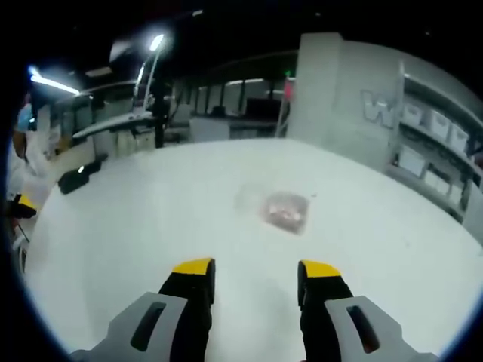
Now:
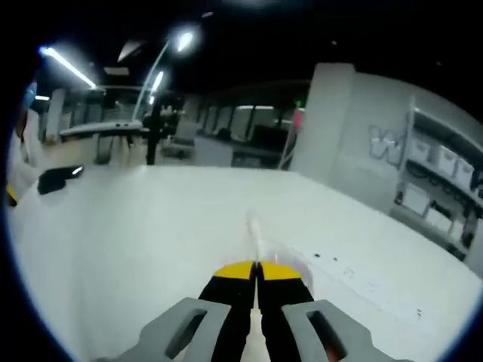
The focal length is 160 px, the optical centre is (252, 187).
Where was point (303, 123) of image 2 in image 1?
[294, 92]
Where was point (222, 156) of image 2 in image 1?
[219, 132]
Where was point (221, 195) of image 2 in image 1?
[232, 161]
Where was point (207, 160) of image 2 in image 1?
[205, 138]
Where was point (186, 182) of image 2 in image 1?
[200, 155]
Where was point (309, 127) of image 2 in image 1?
[301, 95]
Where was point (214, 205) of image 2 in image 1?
[229, 168]
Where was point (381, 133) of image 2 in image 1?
[373, 97]
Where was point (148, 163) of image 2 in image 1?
[157, 147]
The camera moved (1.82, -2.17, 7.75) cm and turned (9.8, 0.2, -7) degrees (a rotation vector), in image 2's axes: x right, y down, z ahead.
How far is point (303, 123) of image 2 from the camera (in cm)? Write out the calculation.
Match in image 1: (294, 92)
Lens distortion: too large to triangulate
Depth ≈ 233.0 cm
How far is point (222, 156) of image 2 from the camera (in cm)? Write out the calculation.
Match in image 1: (219, 132)
Lens distortion: small
Corrected for the turn = (219, 132) rotated by (-9.8, -0.2, 7) degrees = (225, 158)
Disparity in x = 225 − 222 = 3 px, too small to triangulate
Depth ≈ 208.1 cm
